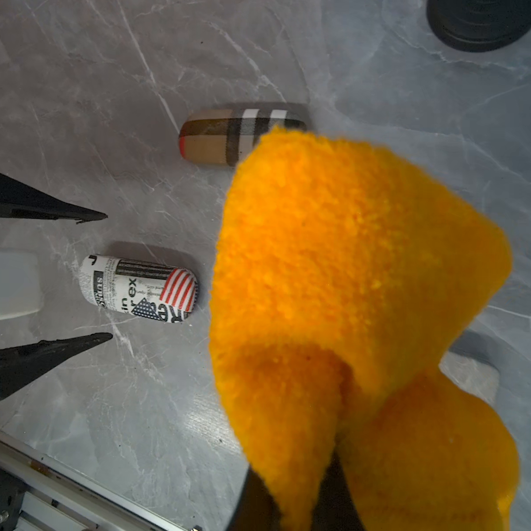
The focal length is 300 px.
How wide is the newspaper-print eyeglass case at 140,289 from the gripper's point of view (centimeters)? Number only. 6.0
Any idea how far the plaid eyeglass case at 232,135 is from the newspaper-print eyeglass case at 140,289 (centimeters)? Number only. 19.6
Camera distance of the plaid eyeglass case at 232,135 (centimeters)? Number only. 33.6
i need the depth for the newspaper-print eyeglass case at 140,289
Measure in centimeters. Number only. 34.3
